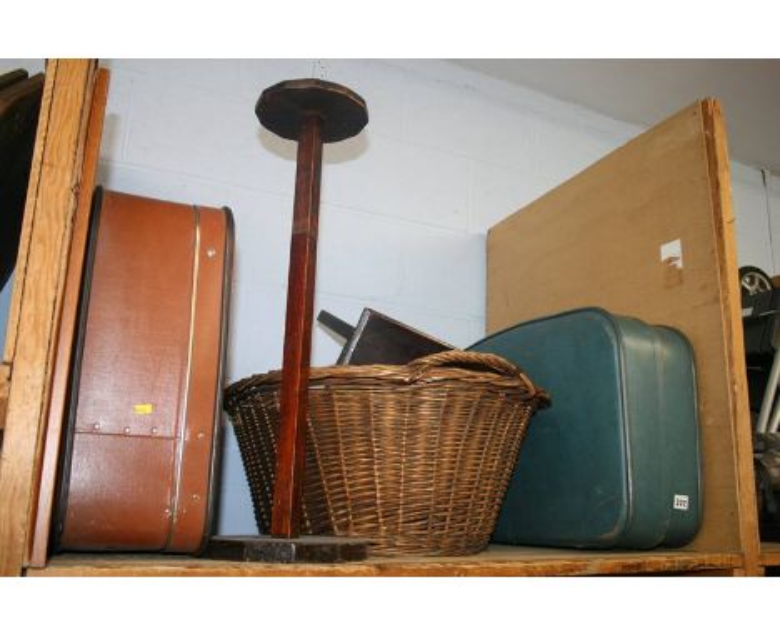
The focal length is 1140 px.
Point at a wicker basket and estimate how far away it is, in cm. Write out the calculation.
Position in the image: (395, 451)
Endpoints: (242, 454), (519, 444)
Size in the image = sqrt((519 - 242)^2 + (454 - 444)^2) = 277 px
Actual size: about 50.8 cm
Depth = focal length * actual size / size in the image = 1140 * 50.8 / 277 = 209.1 cm
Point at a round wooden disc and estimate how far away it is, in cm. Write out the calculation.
Position in the image: (312, 102)
Endpoints: (257, 104), (367, 114)
Size in the image = sqrt((367 - 257)^2 + (114 - 104)^2) = 110 px
Actual size: about 20.5 cm
Depth = focal length * actual size / size in the image = 1140 * 20.5 / 110 = 212.5 cm
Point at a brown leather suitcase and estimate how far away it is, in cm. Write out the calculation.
Position in the image: (145, 379)
Endpoints: (129, 549), (165, 202)
Size in the image = sqrt((165 - 129)^2 + (549 - 202)^2) = 349 px
Actual size: about 59.5 cm
Depth = focal length * actual size / size in the image = 1140 * 59.5 / 349 = 194.4 cm
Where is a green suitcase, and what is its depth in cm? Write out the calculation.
Position in the image: (604, 434)
Endpoints: (595, 309), (610, 547)
Size in the image = sqrt((610 - 595)^2 + (547 - 309)^2) = 238 px
Actual size: about 48.6 cm
Depth = focal length * actual size / size in the image = 1140 * 48.6 / 238 = 232.8 cm
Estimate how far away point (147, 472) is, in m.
1.905
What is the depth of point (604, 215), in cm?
271.3
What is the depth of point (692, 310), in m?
2.401
